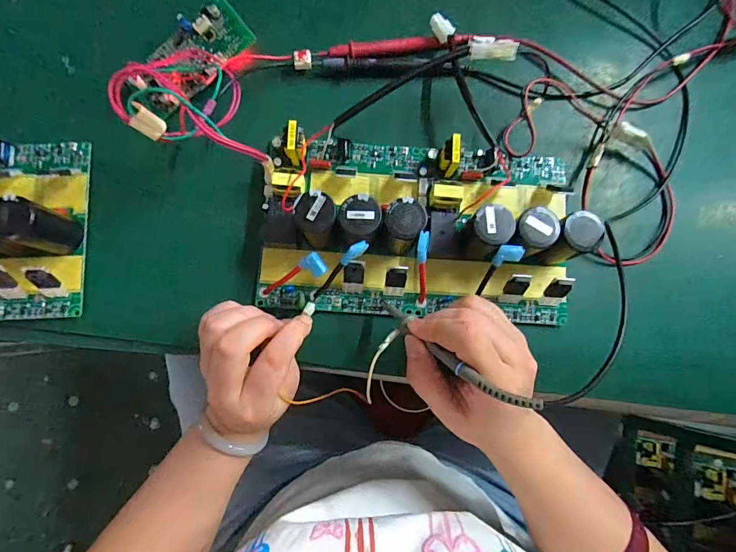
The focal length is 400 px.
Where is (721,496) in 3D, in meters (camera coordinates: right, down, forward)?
(0.549, 0.343, 0.622)

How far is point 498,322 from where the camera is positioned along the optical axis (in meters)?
0.265

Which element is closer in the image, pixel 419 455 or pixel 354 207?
pixel 354 207

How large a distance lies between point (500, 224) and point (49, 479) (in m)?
1.027

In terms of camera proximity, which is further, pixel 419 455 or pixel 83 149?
pixel 419 455

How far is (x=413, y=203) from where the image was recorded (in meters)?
0.274

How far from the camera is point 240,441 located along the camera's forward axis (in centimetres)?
32.1

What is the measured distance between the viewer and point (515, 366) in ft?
0.808

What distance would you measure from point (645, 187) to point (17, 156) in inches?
20.13

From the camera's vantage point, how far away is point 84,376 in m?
0.853

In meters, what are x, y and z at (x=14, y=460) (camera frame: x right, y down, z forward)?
(-0.730, 0.382, 0.830)

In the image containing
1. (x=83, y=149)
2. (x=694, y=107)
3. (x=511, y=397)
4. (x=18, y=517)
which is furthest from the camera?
(x=18, y=517)

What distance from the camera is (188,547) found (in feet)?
0.973

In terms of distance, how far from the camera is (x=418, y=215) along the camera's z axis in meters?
0.273

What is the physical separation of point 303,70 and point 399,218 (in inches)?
6.53

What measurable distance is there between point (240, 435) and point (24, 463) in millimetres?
829

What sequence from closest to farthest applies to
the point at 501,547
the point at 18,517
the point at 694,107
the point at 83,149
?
the point at 501,547 < the point at 83,149 < the point at 694,107 < the point at 18,517

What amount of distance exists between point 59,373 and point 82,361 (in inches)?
2.15

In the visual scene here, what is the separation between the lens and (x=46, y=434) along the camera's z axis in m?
0.834

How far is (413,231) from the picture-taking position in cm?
27.1

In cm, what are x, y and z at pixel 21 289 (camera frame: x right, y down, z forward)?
(-25.6, 1.0, 29.8)

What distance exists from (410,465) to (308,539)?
0.179 meters

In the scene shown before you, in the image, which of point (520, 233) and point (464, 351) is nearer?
point (464, 351)
